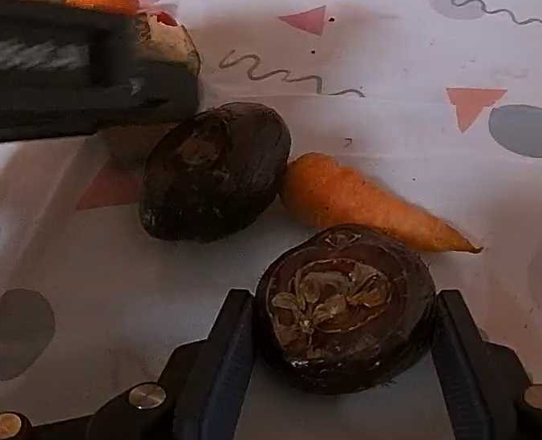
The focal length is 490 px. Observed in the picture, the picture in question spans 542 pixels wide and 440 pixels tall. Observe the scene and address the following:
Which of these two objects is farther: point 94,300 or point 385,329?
point 94,300

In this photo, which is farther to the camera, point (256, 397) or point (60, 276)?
point (60, 276)

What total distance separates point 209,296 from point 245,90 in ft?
0.305

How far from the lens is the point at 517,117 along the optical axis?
170 mm

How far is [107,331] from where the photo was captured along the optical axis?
13.3 centimetres

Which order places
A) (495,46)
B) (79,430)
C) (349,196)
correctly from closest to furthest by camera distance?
(79,430) < (349,196) < (495,46)

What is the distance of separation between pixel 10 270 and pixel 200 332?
0.071 metres

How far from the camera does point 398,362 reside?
106 mm

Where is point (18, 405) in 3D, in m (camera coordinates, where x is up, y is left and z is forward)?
(-0.053, 0.072, 0.119)

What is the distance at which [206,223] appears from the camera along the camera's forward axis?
135mm

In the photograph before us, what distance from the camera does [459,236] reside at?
0.133 metres

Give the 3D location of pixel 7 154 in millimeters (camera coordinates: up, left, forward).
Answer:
(24, 111, 185)

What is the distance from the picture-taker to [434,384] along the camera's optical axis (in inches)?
4.50

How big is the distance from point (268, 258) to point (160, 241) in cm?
3.5

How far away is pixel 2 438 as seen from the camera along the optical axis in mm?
70

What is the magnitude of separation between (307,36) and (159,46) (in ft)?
0.245

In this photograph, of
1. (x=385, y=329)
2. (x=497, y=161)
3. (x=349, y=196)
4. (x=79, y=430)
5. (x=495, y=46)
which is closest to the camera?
(x=79, y=430)

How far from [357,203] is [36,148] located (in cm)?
13.3

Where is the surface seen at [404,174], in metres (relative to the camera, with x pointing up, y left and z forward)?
(0.015, -0.044, 0.159)

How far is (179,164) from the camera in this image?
0.463 feet

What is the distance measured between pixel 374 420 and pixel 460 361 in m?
0.033

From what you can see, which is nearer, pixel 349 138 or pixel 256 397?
pixel 256 397

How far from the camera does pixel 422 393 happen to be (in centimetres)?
11.3
